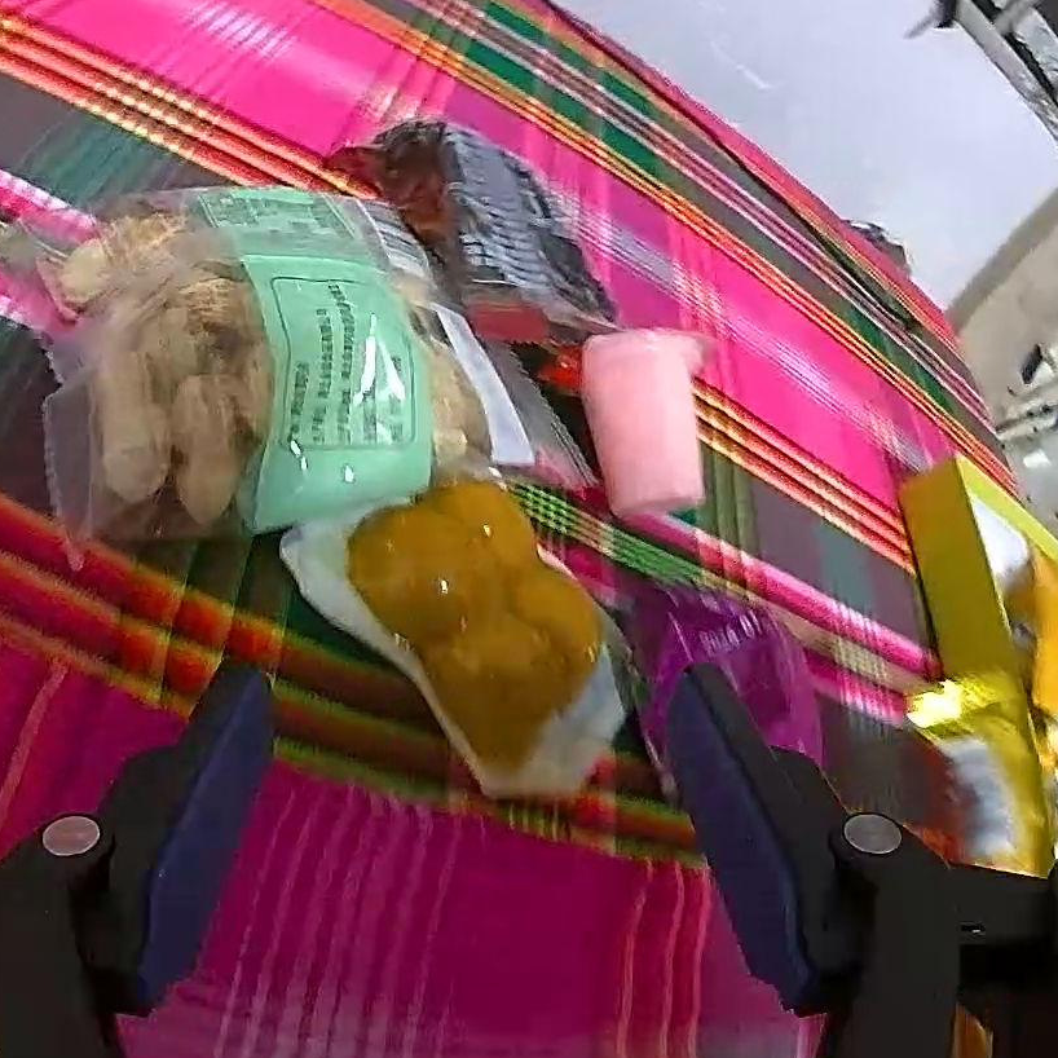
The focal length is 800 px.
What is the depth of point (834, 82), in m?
0.61
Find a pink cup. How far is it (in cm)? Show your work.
Position in the image: (636, 374)
Edge pixels: (644, 331), (644, 515)
Size in pixels = 515 - 331 = 184 px
Actual size ≈ 4.5 cm
Distance = focal length * actual size / size in pixels = 800 * 4.5 / 184 = 19.6 cm
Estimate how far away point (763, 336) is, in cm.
32.5
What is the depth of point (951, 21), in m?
0.52
